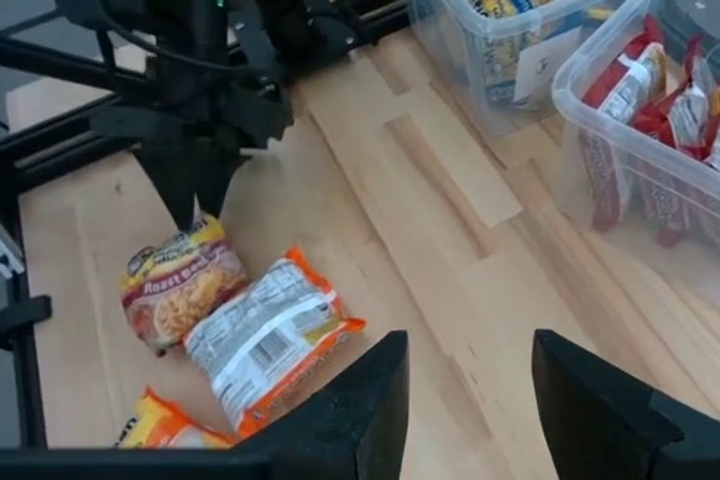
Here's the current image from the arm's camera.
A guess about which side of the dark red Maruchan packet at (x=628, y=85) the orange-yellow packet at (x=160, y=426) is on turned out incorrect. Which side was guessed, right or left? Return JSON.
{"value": "right"}
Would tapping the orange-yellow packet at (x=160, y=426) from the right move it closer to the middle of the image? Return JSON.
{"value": "no"}
